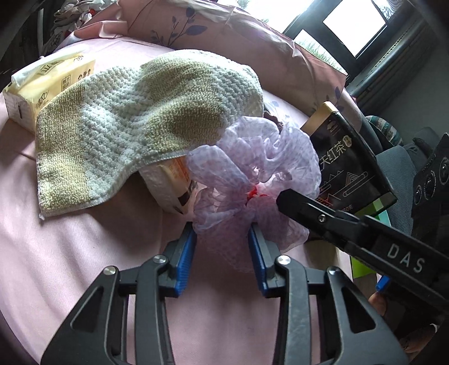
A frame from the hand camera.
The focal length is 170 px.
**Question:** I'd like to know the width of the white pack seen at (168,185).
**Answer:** The white pack seen at (168,185): about 0.030 m.

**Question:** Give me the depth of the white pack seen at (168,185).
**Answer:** Somewhere near 0.106 m.

